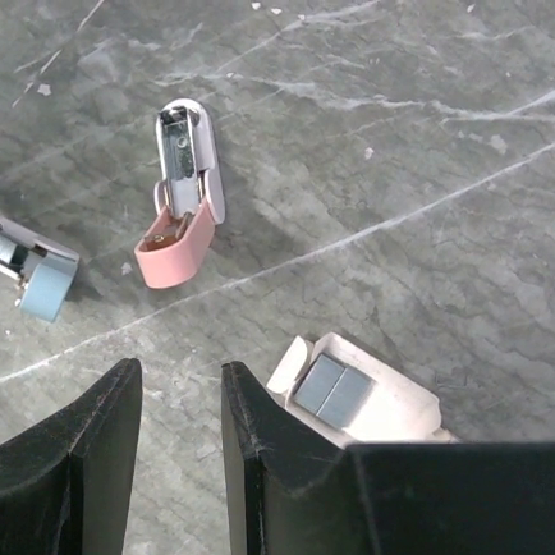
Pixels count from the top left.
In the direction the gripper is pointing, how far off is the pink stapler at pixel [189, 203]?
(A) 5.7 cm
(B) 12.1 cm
B
